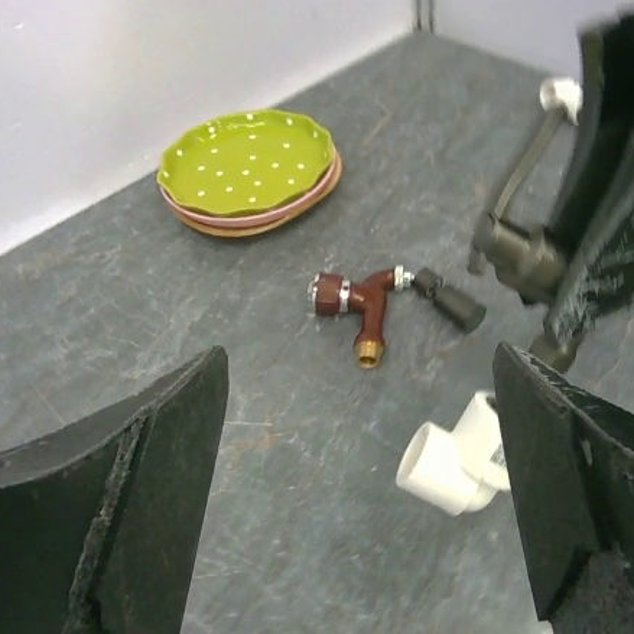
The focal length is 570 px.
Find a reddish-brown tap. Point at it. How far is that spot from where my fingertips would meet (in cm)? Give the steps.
Where the fingertips would meet: at (361, 360), depth ≈ 14.9 cm
Reddish-brown tap: at (332, 293), depth ≈ 50.5 cm
Forward = object depth − fingertip depth = 50.5 − 14.9 = 35.6 cm
Right of the fingertips ≈ -2.9 cm
Down from the fingertips ≈ -1.4 cm
Distance = √(forward² + right² + down²) = √(35.6² + (-2.9)² + (-1.4)²) = 35.7 cm
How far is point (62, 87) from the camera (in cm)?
61.7
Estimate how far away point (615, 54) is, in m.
0.219
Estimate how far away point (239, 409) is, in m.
0.470
